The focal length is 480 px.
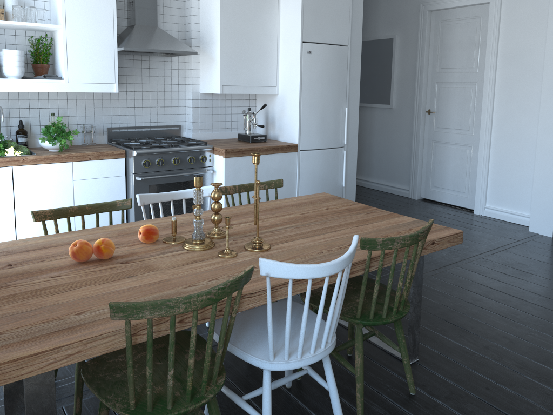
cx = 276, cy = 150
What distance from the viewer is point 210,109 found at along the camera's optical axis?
15.1 ft

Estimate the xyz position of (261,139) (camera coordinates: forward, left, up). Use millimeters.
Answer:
(4481, 140, 104)

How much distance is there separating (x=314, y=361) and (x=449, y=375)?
102cm

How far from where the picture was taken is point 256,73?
443cm

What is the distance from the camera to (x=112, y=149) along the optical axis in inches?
149

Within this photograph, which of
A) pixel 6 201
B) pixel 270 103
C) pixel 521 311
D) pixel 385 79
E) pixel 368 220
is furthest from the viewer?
pixel 385 79

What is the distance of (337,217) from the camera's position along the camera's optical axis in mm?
2550

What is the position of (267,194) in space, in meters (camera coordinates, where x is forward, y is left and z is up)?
(2.96, 0.06, -0.27)

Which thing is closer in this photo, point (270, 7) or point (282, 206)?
point (282, 206)

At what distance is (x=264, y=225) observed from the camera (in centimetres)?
238

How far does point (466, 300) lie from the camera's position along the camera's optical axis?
320 centimetres

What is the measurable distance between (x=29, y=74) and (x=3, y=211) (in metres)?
1.12

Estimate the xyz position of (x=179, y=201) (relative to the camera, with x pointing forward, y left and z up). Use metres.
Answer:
(3.97, 0.81, -0.42)

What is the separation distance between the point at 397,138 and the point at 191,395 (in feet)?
17.3

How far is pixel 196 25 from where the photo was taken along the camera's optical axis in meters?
4.43

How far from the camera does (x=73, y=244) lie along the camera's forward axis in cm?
183

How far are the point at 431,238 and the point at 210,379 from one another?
1177mm

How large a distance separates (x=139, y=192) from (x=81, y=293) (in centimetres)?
223

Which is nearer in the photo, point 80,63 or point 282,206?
point 282,206

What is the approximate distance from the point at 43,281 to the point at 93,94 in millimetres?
2714

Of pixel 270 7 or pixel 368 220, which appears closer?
pixel 368 220

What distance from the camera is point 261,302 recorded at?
163 centimetres

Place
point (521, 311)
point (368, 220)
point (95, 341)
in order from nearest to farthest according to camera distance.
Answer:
point (95, 341) < point (368, 220) < point (521, 311)
